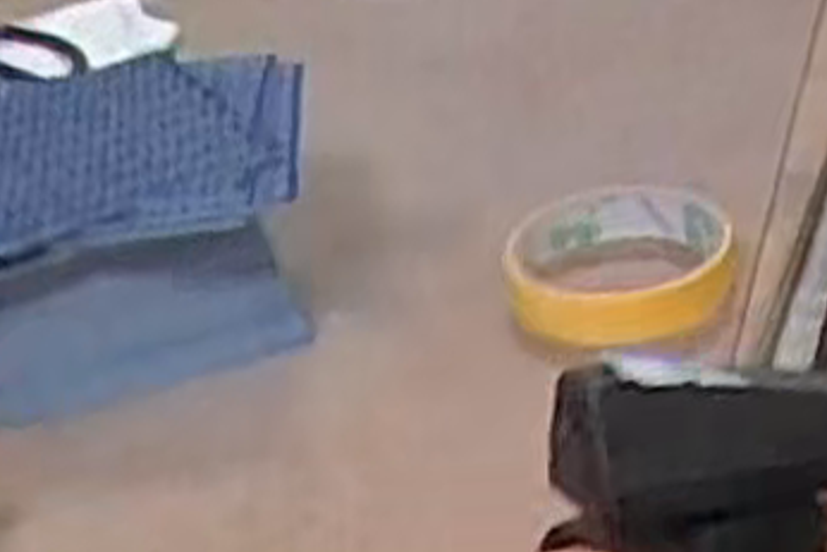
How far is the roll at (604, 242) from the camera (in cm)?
67.4
